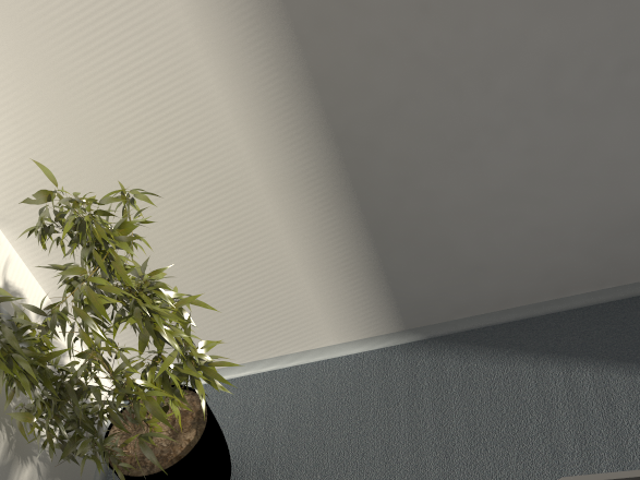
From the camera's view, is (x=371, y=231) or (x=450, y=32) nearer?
(x=450, y=32)

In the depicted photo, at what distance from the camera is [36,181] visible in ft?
9.21

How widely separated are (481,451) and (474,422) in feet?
0.35

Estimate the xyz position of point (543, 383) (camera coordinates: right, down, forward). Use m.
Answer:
(0.67, 0.43, 2.85)

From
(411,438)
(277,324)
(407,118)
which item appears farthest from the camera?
(277,324)

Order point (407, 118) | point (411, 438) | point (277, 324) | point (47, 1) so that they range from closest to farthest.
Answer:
point (47, 1)
point (407, 118)
point (411, 438)
point (277, 324)

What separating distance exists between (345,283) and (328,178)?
41 centimetres

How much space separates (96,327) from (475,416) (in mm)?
1176

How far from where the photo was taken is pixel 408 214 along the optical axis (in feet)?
9.33

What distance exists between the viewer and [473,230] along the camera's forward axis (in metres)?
2.88

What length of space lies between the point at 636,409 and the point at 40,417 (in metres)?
1.64

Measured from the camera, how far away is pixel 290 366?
3.24 m

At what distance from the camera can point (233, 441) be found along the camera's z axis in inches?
121

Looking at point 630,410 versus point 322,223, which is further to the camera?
point 322,223

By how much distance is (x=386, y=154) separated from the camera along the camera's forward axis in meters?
2.71

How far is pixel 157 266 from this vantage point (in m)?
3.01

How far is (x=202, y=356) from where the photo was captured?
8.54 feet

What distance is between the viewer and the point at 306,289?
305cm

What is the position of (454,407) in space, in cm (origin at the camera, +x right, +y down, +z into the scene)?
(41, 51, 289)

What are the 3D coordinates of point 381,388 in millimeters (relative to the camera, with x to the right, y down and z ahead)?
(194, 472, 3042)

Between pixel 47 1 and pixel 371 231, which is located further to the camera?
pixel 371 231

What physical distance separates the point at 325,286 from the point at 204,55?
866 millimetres

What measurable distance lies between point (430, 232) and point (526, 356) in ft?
1.61
